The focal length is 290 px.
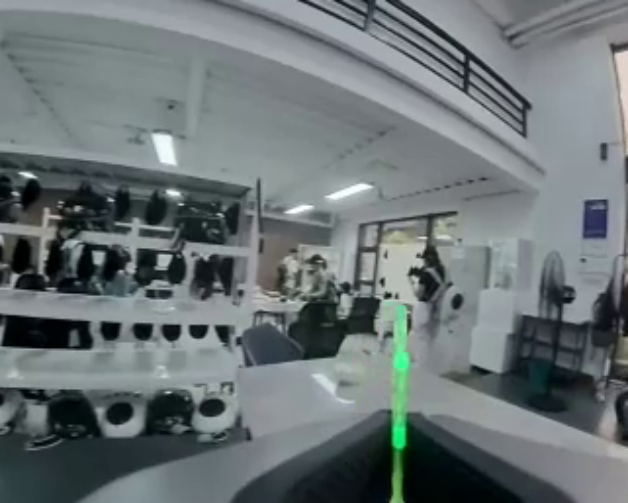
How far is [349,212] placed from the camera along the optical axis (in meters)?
5.656

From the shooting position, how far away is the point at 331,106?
272.1 cm

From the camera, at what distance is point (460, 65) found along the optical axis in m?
2.685

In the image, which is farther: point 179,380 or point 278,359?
point 179,380

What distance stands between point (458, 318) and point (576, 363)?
1.547 metres

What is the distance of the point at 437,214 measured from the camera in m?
4.728

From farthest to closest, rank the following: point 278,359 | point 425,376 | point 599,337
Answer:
point 599,337
point 278,359
point 425,376

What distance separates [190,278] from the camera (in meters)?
2.292

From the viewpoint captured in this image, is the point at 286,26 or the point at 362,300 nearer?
the point at 286,26

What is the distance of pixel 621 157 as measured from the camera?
2.057 metres

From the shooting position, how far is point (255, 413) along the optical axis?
0.684m

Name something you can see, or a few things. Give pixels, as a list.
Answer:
- star stick (396, 449)

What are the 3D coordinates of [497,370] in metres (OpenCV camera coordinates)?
(2.051, 1.381, 2.763)

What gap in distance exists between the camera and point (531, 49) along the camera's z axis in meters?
3.129

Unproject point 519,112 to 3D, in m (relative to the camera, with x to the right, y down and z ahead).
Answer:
(2.605, -1.940, 3.119)

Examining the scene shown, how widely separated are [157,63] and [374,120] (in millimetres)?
2037

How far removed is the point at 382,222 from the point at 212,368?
4433mm

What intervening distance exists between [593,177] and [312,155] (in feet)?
11.572
